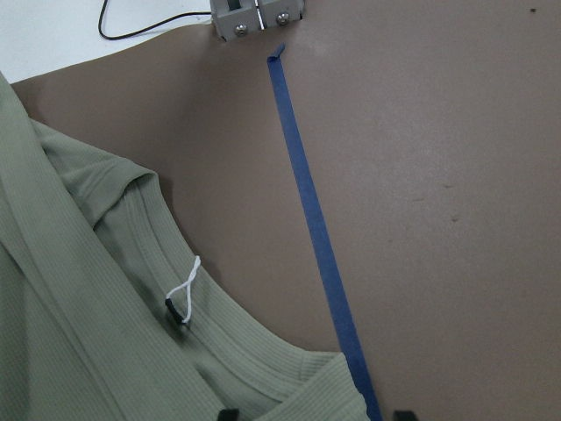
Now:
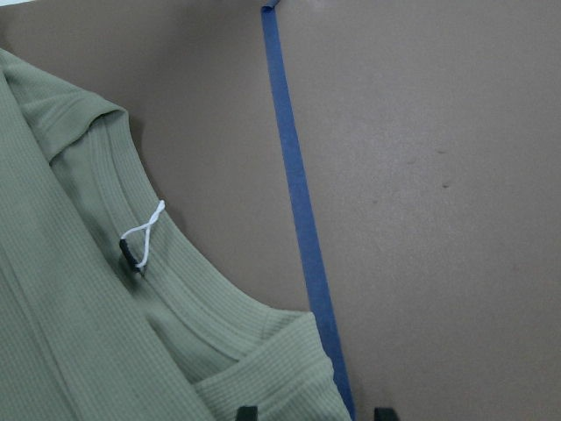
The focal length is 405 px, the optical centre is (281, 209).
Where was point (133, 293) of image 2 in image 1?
[181, 345]
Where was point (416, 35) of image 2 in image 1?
[415, 70]
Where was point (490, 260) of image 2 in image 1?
[501, 288]
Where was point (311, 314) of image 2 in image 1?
[342, 354]
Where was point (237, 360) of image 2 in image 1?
[280, 402]
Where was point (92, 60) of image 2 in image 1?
[118, 124]
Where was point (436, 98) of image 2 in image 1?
[439, 133]
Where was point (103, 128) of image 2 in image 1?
[137, 191]
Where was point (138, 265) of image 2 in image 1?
[183, 320]
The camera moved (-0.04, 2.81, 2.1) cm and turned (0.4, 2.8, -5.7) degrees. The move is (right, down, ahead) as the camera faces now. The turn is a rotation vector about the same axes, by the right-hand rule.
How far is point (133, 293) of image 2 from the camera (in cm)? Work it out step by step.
In image 1: (181, 345)
Lens distortion: small
Corrected for the turn = (181, 345) rotated by (-0.4, -2.8, 5.7) degrees = (146, 338)
Disparity in y = 338 - 293 = 45 px
Pixels from centre = 338 - 209 = 129 px
Depth = (focal length * move down - pixels from centre * move ahead) / disparity = (405 * 2.81 - 129 * 2.1) / 45 = (1138.05 - 270.9) / 45 = 867.15 / 45 = 19.3 cm
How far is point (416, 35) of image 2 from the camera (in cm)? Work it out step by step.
In image 1: (415, 70)
Lens distortion: small
Corrected for the turn = (415, 70) rotated by (-0.4, -2.8, 5.7) degrees = (406, 88)
Disparity in y = 88 - 35 = 53 px
Pixels from centre = 88 - 209 = -121 px
Depth = (focal length * move down - pixels from centre * move ahead) / disparity = (405 * 2.81 - (-121) * 2.1) / 53 = (1138.05 - (-254.1)) / 53 = 1392.15 / 53 = 26.3 cm
